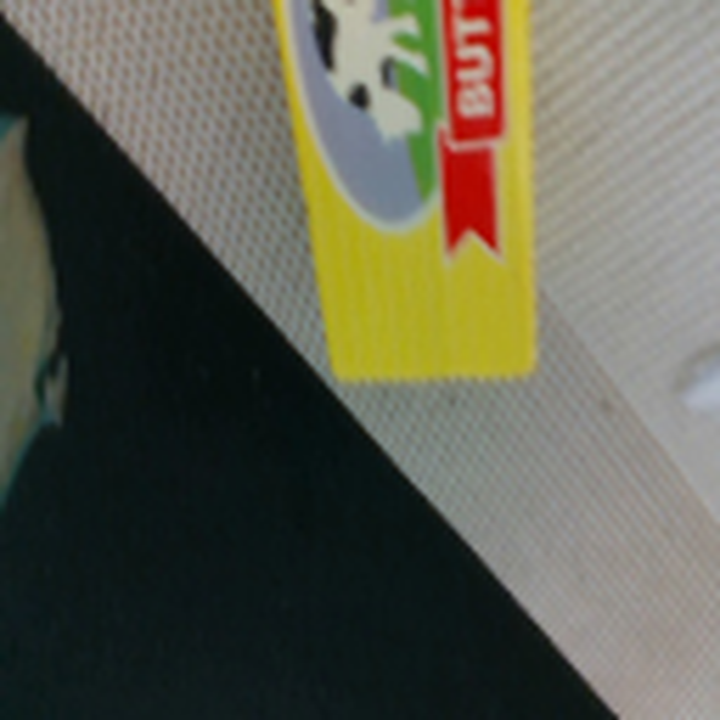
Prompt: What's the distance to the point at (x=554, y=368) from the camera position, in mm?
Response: The distance between the lens and the point at (x=554, y=368) is 148 mm.

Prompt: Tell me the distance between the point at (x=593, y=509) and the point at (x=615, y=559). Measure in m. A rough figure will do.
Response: The point at (x=593, y=509) and the point at (x=615, y=559) are 0.02 m apart.

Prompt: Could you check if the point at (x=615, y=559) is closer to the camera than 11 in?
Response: yep

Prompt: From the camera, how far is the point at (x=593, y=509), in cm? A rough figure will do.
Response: The z-distance from the camera to the point at (x=593, y=509) is 17 cm.

